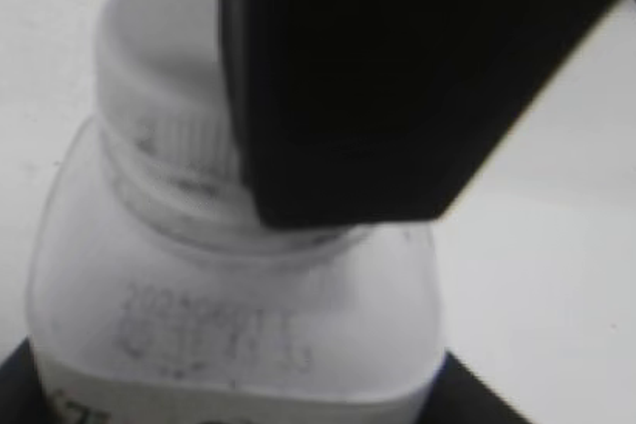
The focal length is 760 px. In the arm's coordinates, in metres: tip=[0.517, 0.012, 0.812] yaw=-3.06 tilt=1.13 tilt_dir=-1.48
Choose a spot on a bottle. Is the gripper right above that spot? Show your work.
Bottle: pixel (234, 339)
Going straight down, the gripper lands at: (227, 385)
Error right in the image ≈ 0.000 m
Error up in the image ≈ -0.012 m, after correcting for the viewing angle (in raw pixels, the point is above the landing spot)
Image right, in the arm's axes = (cos(yaw), sin(yaw)) = (cos(-3.06), sin(-3.06)) = (-0.997, -0.082)
Image up, in the arm's axes = (-sin(yaw), cos(yaw)) = (0.082, -0.997)
Move = error right * image right + error up * image up = 0.000 * (-0.997, -0.082) + (-0.012) * (0.082, -0.997) = (-0.001, 0.012) m
Target = tip + move = (0.517, 0.012) + (-0.001, 0.012) = (0.516, 0.024) m
Distance to move = sqrt((-0.001)^2 + 0.012^2) = 0.012 m
Lined up (within 0.02 m)? 0.012 < 0.02, so yes
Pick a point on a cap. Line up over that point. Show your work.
Cap: pixel (157, 47)
Going straight down, the gripper lands at: (227, 385)
Error right in the image ≈ -0.008 m
Error up in the image ≈ 0.011 m
Image right, in the arm's axes = (cos(yaw), sin(yaw)) = (cos(-3.06), sin(-3.06)) = (-0.997, -0.082)
Image up, in the arm's axes = (-sin(yaw), cos(yaw)) = (0.082, -0.997)
Move = error right * image right + error up * image up = -0.008 * (-0.997, -0.082) + 0.011 * (0.082, -0.997) = (0.009, -0.010) m
Target = tip + move = (0.517, 0.012) + (0.009, -0.010) = (0.526, 0.002) m
Distance to move = sqrt(0.009^2 + (-0.010)^2) = 0.013 m
Lined up already (within 0.02 m)? 0.013 < 0.02, so yes
